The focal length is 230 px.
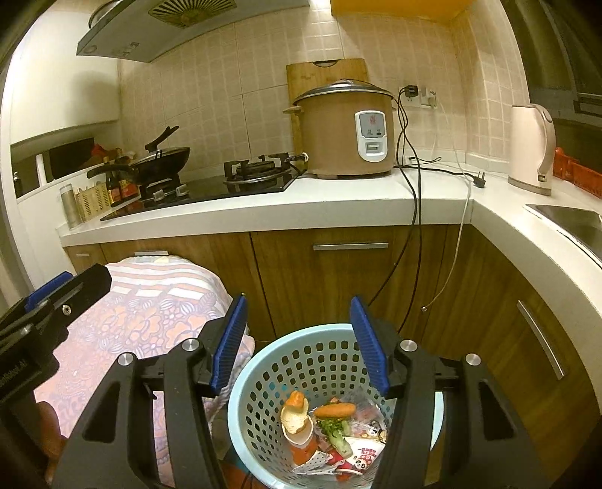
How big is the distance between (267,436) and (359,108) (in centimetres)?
66.1

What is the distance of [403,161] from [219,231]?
1.942ft

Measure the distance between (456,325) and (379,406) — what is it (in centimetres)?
26.3

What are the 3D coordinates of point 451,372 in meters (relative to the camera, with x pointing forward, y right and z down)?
(0.063, 0.056, 0.048)

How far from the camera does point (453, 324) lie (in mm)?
449

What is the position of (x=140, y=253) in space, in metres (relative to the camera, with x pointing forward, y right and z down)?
(0.531, -0.442, 0.024)

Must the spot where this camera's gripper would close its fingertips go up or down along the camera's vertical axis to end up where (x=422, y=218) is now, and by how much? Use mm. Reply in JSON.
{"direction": "up", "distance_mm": 83}

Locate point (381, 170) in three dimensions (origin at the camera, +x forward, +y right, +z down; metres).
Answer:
(0.525, 0.198, -0.181)

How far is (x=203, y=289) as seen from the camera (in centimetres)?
38.0

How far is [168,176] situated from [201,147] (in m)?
0.30

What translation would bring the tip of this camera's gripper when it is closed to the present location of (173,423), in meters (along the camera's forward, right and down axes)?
(-0.088, -0.036, 0.012)

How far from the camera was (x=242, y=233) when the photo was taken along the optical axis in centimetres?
46.3

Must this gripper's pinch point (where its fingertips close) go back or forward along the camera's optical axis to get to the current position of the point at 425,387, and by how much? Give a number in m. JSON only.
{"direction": "back", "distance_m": 0.075}

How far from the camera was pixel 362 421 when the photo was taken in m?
0.35

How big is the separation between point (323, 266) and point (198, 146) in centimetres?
88.6

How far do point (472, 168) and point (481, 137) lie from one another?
0.512 ft

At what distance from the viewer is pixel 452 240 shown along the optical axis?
15.27 inches

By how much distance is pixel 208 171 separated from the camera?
1010 millimetres

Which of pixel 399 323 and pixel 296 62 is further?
pixel 296 62

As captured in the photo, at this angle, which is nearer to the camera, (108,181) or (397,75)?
(397,75)

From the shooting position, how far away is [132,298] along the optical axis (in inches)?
14.41

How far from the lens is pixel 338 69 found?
713 millimetres

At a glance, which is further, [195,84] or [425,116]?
[195,84]

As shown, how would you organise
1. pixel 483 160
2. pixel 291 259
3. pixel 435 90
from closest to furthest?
1. pixel 291 259
2. pixel 483 160
3. pixel 435 90

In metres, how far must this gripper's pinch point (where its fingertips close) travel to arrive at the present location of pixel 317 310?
0.42

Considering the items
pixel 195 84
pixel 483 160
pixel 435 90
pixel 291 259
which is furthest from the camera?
pixel 195 84

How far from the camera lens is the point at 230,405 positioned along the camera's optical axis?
0.23 m
